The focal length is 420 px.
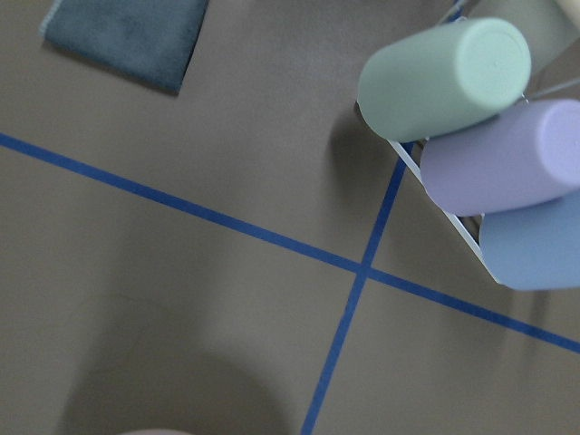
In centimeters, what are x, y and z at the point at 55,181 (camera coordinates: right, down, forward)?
(-20.4, -3.0, 36.3)

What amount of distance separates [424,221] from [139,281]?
266mm

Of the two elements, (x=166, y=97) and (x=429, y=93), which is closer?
(x=429, y=93)

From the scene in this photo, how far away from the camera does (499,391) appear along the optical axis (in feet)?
1.304

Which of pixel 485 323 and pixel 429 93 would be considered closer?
pixel 429 93

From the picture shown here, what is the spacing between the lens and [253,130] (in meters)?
0.382

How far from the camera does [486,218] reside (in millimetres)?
337

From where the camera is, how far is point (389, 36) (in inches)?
15.73

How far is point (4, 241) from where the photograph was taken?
1.170ft

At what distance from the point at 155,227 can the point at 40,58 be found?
179 mm

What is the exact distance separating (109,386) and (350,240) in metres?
0.247

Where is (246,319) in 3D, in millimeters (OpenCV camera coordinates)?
(-40, 92, 375)

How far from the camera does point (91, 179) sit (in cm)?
36.6

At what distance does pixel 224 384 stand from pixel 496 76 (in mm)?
319

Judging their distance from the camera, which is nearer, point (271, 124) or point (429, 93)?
point (429, 93)

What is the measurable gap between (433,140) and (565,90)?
202 mm

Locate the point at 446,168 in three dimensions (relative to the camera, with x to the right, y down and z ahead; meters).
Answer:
(0.115, -0.036, 0.310)

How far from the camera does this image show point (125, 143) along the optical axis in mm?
370

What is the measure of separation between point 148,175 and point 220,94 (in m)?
0.098

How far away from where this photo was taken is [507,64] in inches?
9.91

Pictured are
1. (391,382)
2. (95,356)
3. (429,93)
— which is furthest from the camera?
(391,382)

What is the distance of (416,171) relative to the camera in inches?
15.26

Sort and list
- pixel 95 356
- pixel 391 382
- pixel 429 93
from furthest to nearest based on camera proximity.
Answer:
pixel 391 382 → pixel 95 356 → pixel 429 93
